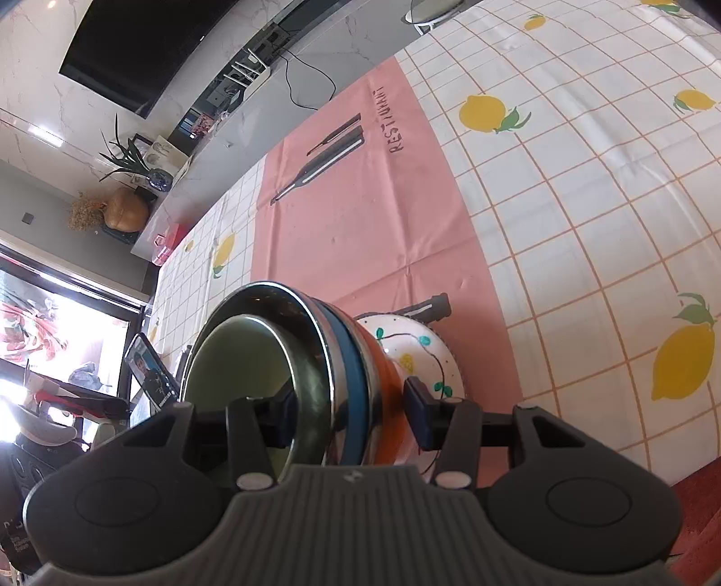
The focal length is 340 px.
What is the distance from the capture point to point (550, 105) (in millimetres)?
219

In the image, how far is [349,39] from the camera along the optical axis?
3.553ft

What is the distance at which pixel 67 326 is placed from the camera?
2017mm

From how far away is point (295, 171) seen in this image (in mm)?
449

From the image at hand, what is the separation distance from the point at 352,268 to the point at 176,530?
0.279 m

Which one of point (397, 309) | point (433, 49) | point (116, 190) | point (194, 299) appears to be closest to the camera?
point (397, 309)

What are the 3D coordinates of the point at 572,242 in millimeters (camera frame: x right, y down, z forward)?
(141, -40, 183)

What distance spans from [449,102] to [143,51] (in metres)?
1.663

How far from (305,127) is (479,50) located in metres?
0.302

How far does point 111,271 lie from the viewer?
2.069m

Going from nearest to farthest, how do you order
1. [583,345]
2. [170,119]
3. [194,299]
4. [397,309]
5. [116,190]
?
[583,345], [397,309], [194,299], [170,119], [116,190]

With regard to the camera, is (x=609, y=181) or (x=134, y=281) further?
(x=134, y=281)

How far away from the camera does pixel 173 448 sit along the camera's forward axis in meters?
0.062

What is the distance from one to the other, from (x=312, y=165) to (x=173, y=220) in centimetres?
185.7

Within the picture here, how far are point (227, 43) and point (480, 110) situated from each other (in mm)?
1593

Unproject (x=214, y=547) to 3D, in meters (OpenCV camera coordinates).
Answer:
(-0.021, 0.036, 0.037)

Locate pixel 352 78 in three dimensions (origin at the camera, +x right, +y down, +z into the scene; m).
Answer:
(-0.014, -0.994, 1.252)

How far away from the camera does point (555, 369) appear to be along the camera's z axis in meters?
0.170

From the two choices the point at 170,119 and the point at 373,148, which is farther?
the point at 170,119

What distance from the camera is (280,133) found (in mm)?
1488

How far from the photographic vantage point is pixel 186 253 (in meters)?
0.669

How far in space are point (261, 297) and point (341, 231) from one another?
19.2 cm

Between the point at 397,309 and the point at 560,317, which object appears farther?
the point at 397,309
